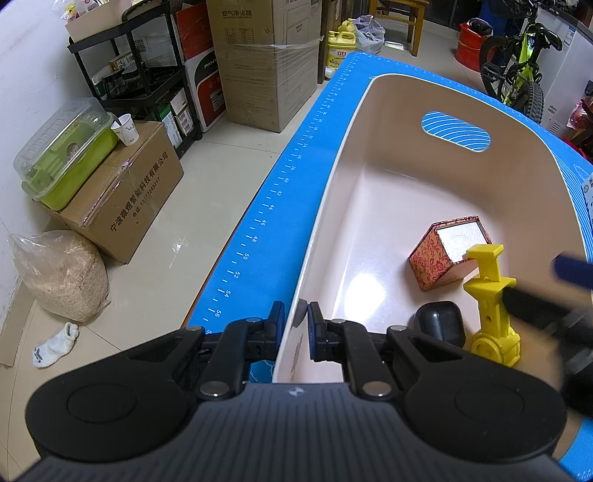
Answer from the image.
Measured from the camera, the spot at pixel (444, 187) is 11in away.
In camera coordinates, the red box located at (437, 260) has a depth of 8in.
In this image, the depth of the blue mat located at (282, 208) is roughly 11in.
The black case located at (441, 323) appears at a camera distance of 8in.
